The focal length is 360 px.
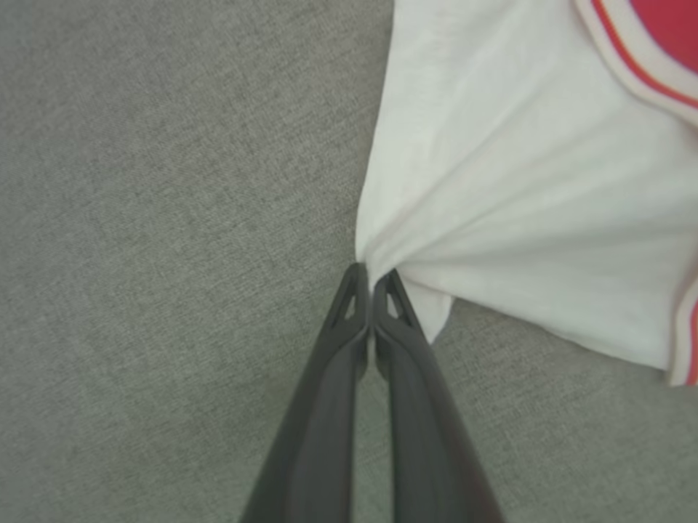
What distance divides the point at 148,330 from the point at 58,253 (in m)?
0.049

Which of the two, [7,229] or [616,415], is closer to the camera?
[616,415]

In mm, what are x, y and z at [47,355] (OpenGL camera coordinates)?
(-122, -38, -143)

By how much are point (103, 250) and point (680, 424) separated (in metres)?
0.214

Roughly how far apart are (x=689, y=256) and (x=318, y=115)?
0.424 ft

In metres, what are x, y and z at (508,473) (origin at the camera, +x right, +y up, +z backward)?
(0.055, -0.073, -0.121)

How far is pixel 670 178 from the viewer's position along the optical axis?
0.338ft

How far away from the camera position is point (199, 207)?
127mm

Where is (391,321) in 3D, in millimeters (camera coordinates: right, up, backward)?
(10, -14, -85)

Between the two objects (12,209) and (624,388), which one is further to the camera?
(12,209)

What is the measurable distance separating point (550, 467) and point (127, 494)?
159 mm

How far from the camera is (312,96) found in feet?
0.390

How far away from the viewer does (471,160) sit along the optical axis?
0.112m

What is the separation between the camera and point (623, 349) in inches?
4.42

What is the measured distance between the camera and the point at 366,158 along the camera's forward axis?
117 millimetres

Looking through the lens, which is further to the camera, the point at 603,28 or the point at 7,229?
the point at 7,229

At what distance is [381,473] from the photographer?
124mm

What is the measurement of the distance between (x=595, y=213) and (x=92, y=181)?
0.580 ft

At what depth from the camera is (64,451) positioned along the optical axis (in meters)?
0.144

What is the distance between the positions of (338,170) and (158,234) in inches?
2.78

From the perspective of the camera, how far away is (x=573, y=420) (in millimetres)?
116
